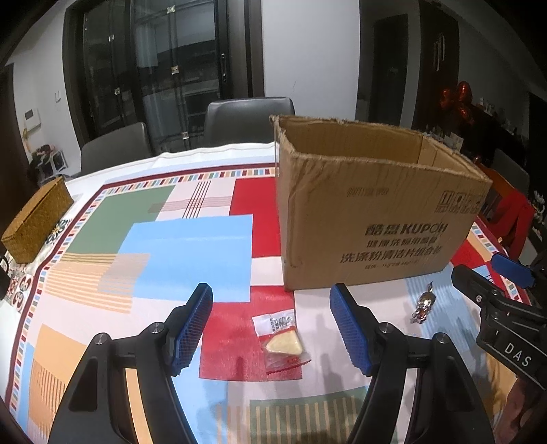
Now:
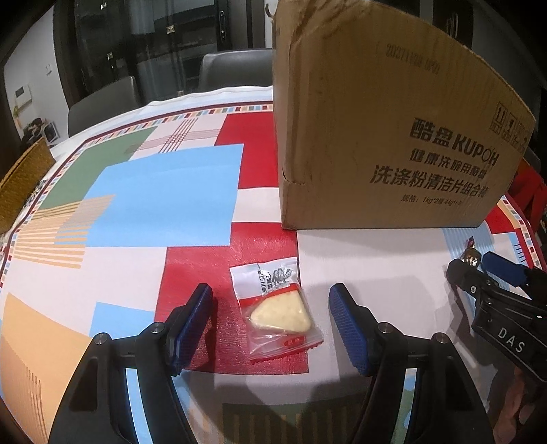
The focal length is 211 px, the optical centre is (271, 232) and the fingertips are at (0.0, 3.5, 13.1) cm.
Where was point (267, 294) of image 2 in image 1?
[275, 333]
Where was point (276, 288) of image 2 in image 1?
[281, 328]
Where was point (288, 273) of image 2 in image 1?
[288, 319]
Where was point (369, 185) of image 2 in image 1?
[339, 264]
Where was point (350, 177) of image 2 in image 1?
[327, 261]
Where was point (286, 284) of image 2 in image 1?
[287, 326]
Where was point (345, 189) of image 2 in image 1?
[324, 267]
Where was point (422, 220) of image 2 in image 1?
[384, 276]
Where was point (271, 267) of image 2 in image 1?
[278, 316]
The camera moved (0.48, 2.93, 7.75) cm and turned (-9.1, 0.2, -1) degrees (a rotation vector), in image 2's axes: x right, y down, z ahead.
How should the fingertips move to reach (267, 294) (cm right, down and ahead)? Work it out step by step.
In image 1: (275, 333)
Lens distortion: small
With the camera's turn undone = (275, 333) rotated by (9.1, -0.2, 1) degrees = (273, 294)
Shift in x = 273 − 267 = 6 px, too small to triangulate
Estimated depth ≈ 11.8 cm
Right of the camera = (x − centre x) × depth ÷ focal length = (267 − 271) × 11.8 ÷ 211 = -0.2 cm
Down from the camera = (y − centre y) × depth ÷ focal length = (294 − 232) × 11.8 ÷ 211 = 3.5 cm
Offset = (right, down, depth) − fingertips = (-0.2, 3.5, 11.8) − (0.0, 3.5, 13.1) = (-0.2, 0.0, -1.3) cm
Between the fingers? yes
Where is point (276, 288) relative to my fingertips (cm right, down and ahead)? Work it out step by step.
In image 1: (281, 328)
Lens distortion: small
With the camera's turn undone = (281, 328) rotated by (9.1, -0.2, 1) degrees = (278, 290)
Shift in x = 278 − 276 = 2 px, too small to triangulate
Estimated depth ≈ 12.1 cm
Right of the camera = (x − centre x) × depth ÷ focal length = (276 − 271) × 12.1 ÷ 211 = 0.3 cm
Down from the camera = (y − centre y) × depth ÷ focal length = (288 − 232) × 12.1 ÷ 211 = 3.2 cm
Offset = (right, down, depth) − fingertips = (0.3, 3.2, 12.1) − (0.0, 3.5, 13.1) = (0.3, -0.3, -1.0) cm
Between the fingers? yes
